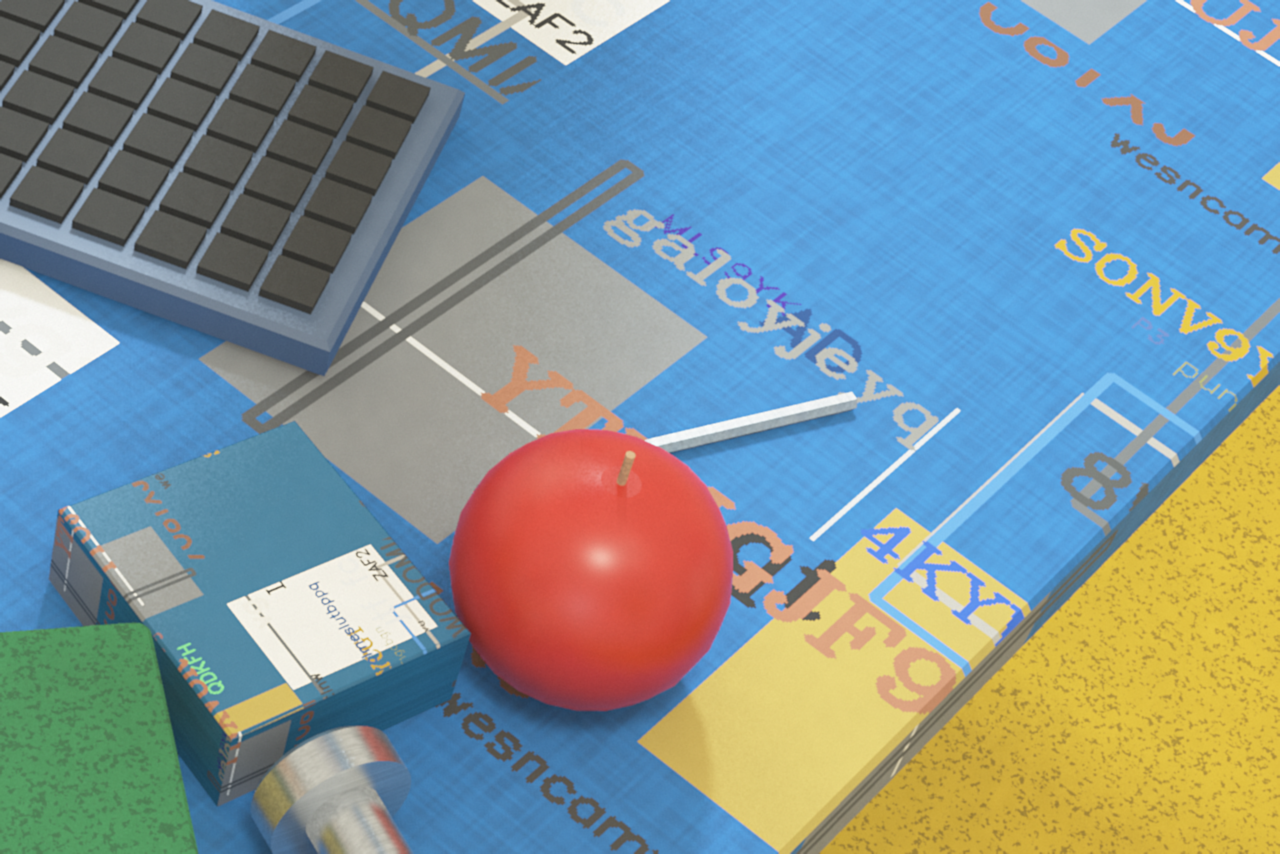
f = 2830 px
Q1. Along the viewing direction, how far away is the spot at 694,463?
A1. The camera is 32.3 inches from the spot at 694,463.

Q2. What distance separates the spot at 1135,850 from the camera?
A2. It's roughly 73.5 inches from the lens.

Q3. distance the spot at 158,644 and the box at 260,603
A3. It's about 1.1 inches.

Q4. What distance separates the box at 260,603 from the camera?
A4. Close to 28.0 inches.

Q5. What distance is the spot at 158,644 from the camera at?
A5. Depth: 27.4 inches.

Q6. From the camera's point of view, is the spot at 621,137 more than 70 inches away? Reply YES or NO.
A6. NO

Q7. How far is the spot at 1156,713 from where the picture was taken?
A7. 77.1 inches from the camera.

